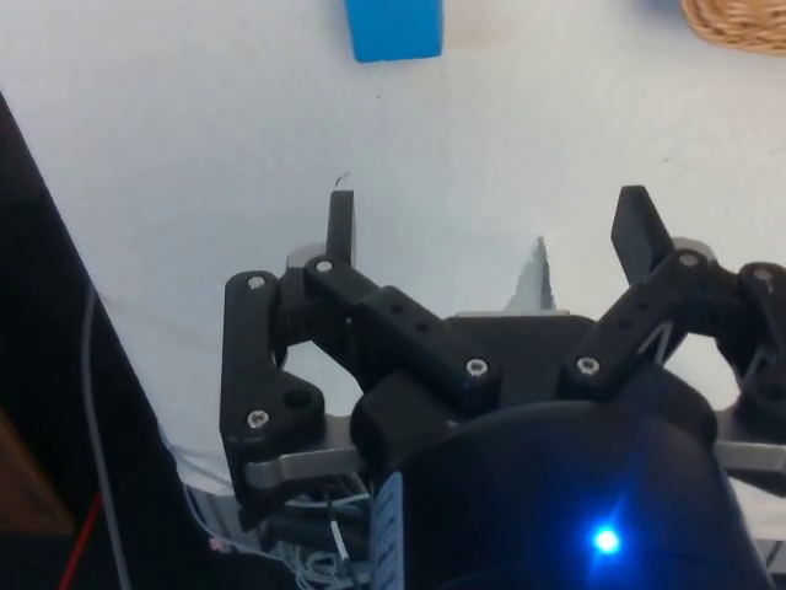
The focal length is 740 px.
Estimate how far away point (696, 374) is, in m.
0.66
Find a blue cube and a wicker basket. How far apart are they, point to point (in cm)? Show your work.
Blue cube: pixel (391, 30), depth ≈ 41.2 cm
Wicker basket: pixel (752, 25), depth ≈ 38.9 cm
Gap across the image ≈ 18.7 cm
Depth gap = 41.2 − 38.9 = 2.3 cm
Straight-line distance = √(gap across the image² + depth gap²) = √(18.7² + 2.3²) = 18.8 cm
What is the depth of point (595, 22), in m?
0.45
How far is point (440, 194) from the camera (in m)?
0.55
